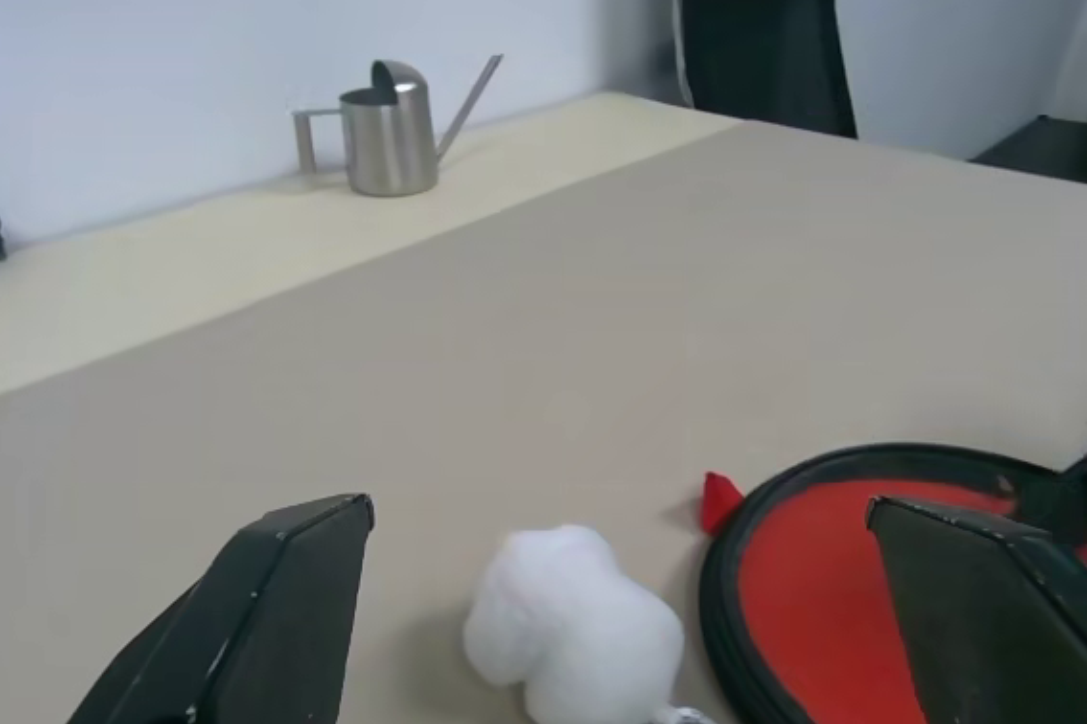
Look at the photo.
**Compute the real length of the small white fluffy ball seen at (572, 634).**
64 millimeters.

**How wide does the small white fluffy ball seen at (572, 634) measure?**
44 millimeters.

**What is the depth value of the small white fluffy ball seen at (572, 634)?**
210 millimeters.

